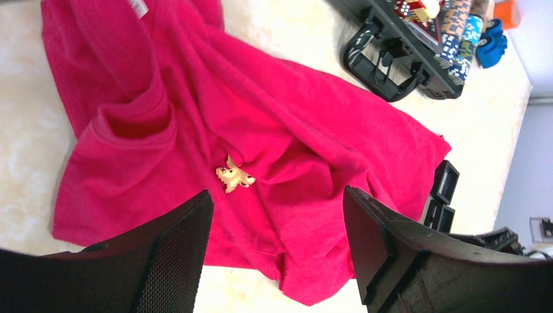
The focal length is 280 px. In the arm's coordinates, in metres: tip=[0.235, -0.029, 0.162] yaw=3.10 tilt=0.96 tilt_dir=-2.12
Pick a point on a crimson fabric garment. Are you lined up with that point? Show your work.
Crimson fabric garment: pixel (179, 99)
Where the gripper would land if lowered straight down: (201, 170)
Gap right in the image ≈ -0.021 m
Gap up in the image ≈ 0.059 m
Image right, in the arm's axes = (cos(yaw), sin(yaw)) = (cos(3.10), sin(3.10)) = (-0.999, 0.042)
Image up, in the arm's axes = (-sin(yaw), cos(yaw)) = (-0.042, -0.999)
Move = gap right × image right + gap up × image up = -0.021 × (-0.999, 0.042) + 0.059 × (-0.042, -0.999) = (0.019, -0.060) m
Goal = tip + move = (0.235, -0.029) + (0.019, -0.060) = (0.254, -0.089) m
Distance to move = √(0.019² + (-0.060)²) = 0.063 m
Lined up (within 0.02 m)? 0.063 ≥ 0.02, so no
